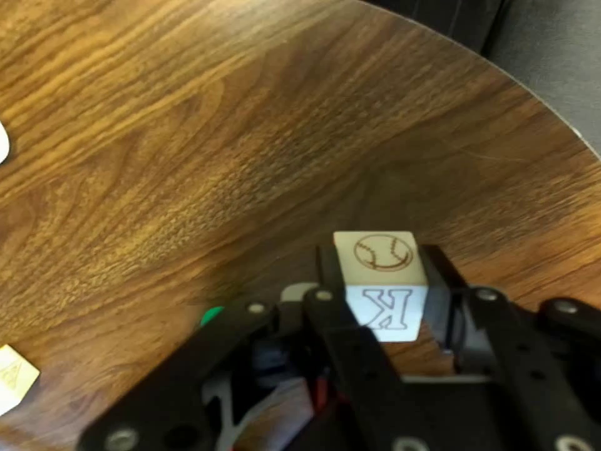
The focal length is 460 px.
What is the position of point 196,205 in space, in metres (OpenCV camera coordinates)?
(-0.063, -0.012, 0.276)

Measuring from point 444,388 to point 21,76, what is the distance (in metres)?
0.26

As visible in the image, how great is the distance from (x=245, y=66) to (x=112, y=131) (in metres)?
0.08

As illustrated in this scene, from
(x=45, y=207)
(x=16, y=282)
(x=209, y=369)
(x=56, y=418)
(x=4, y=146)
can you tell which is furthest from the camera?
(x=56, y=418)

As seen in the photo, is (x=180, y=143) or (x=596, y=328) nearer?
(x=596, y=328)

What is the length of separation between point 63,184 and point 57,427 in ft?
0.66

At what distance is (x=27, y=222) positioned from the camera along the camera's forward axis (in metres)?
0.28

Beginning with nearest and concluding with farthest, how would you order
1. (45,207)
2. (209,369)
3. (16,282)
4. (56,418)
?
(209,369) < (45,207) < (16,282) < (56,418)

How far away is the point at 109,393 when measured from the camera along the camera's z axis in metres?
0.34

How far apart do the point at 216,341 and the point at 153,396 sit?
20 millimetres

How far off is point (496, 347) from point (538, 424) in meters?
0.02

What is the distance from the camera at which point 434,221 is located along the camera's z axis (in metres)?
0.29

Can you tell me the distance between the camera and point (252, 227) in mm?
285

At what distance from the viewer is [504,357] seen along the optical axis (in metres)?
0.09

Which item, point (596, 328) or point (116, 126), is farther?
point (116, 126)

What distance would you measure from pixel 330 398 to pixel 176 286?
0.22 m

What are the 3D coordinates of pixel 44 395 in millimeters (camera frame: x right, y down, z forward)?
(-187, 124, 332)

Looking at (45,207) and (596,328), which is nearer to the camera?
(596,328)

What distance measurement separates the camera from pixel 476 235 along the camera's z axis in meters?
0.30

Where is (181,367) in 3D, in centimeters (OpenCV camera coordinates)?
(-2.5, 3.0, 9.6)

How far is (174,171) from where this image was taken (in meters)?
0.27

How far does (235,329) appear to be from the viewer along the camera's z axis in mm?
109

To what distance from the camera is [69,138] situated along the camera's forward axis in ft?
0.84
